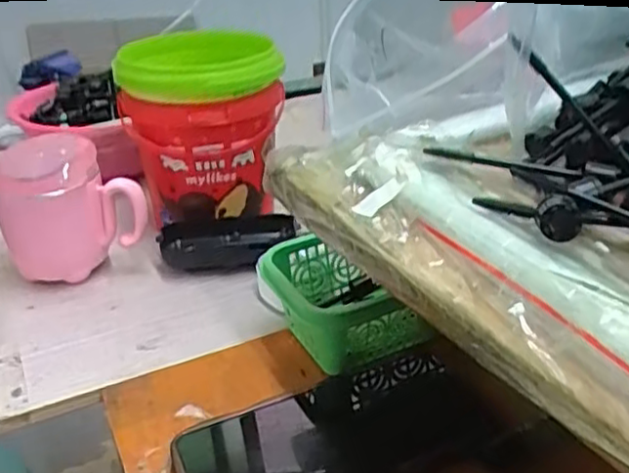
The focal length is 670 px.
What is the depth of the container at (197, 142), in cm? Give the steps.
Opposite edges: (197, 30), (197, 219)
Physical span ≈ 15.9 cm
Apparent span = 219 - 30 = 189 px
Distance from the camera = focal length * physical span / apparent span = 670 * 15.9 / 189 = 56.4 cm
